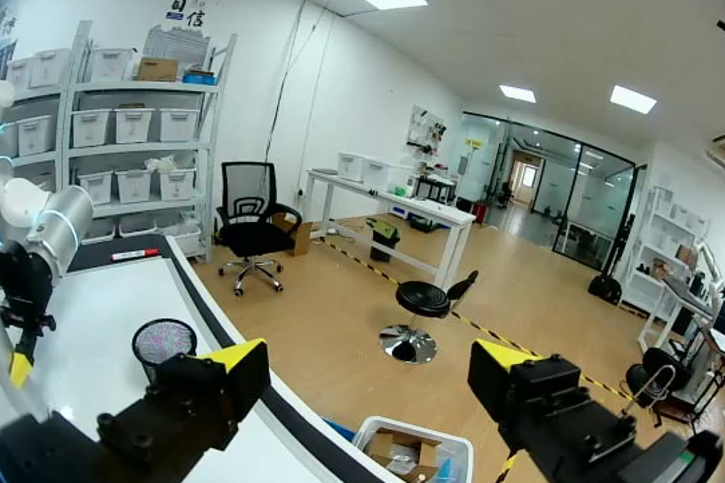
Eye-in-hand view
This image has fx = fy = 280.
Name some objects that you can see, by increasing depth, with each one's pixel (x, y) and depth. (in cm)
brown cardboard box: [150, 68]; 118.4 cm
white plastic storage box: [134, 185]; 146.6 cm
white plastic storage box: [177, 125]; 149.4 cm
white plastic storage box: [174, 185]; 166.7 cm
white plastic storage box: [139, 224]; 166.8 cm
black office chair: [409, 344]; 171.0 cm
white workbench: [459, 222]; 189.0 cm
black office chair: [249, 194]; 194.5 cm

